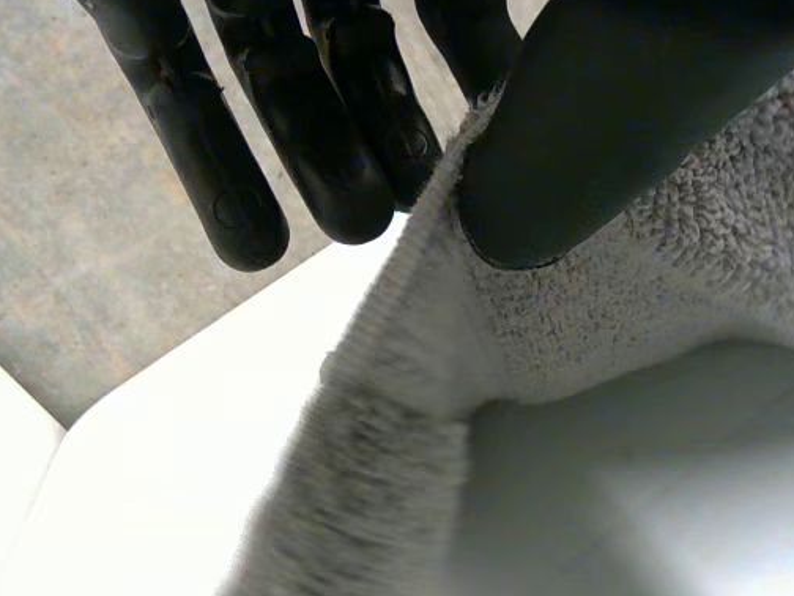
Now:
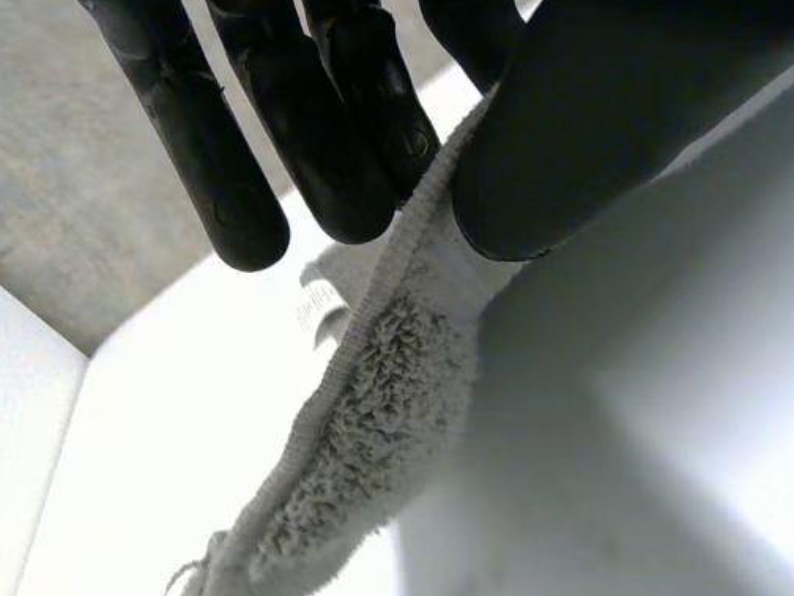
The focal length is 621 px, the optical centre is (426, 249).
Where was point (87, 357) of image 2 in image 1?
[64, 428]
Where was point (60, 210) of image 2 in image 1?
[55, 281]
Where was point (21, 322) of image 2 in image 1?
[1, 391]
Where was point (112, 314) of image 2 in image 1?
[96, 386]
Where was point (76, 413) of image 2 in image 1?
[42, 494]
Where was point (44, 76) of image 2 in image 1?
[54, 152]
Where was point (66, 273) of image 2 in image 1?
[54, 343]
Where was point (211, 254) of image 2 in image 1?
[201, 333]
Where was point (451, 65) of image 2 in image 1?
hidden
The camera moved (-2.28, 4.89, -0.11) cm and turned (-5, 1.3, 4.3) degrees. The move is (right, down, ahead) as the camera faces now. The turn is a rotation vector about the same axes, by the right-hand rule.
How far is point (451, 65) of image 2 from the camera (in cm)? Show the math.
In image 1: hidden, so can't triangulate
Estimated depth ≈ 74.3 cm
